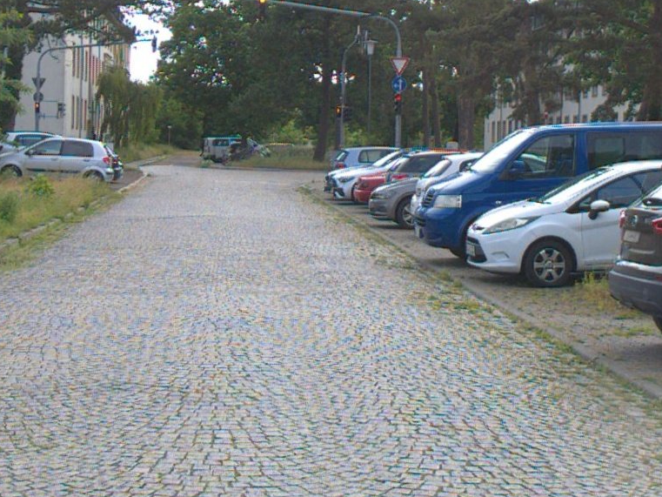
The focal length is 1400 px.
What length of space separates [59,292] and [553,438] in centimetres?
791

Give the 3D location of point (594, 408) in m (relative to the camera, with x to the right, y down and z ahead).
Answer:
(1.65, 0.95, 8.97)

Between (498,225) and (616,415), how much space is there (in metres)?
8.69

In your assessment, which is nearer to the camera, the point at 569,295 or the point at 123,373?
the point at 123,373

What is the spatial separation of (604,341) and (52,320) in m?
4.77

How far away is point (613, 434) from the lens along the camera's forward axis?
26.7 feet

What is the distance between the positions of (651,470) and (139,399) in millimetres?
3030

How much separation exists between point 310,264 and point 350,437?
11.3 m

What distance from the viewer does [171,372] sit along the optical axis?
30.7 feet

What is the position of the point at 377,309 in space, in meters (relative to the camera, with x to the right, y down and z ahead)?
(0.45, 0.56, 13.68)

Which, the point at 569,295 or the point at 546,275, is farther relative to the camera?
the point at 546,275

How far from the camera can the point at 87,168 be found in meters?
41.9

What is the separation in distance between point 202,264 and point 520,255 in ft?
13.1

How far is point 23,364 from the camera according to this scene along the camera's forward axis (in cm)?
978

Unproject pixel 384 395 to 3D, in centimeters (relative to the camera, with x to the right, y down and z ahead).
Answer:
(33, 87, 885)

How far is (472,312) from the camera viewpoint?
14627 millimetres

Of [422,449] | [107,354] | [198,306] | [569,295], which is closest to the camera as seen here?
[422,449]

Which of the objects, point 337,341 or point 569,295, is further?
point 569,295

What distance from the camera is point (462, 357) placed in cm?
1069

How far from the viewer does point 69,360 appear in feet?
32.5

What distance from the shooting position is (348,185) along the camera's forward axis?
3800 cm

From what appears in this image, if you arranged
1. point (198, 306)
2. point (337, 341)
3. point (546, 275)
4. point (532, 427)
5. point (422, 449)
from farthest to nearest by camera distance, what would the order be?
point (546, 275), point (198, 306), point (337, 341), point (532, 427), point (422, 449)

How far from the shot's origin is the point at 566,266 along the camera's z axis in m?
17.2
